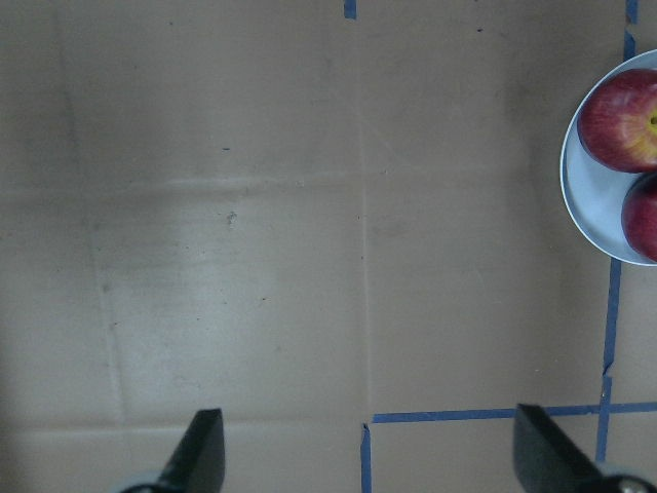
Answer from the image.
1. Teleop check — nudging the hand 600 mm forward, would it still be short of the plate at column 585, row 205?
no
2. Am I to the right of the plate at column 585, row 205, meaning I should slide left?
no
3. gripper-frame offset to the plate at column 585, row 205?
212 mm to the right, 70 mm up and 266 mm forward
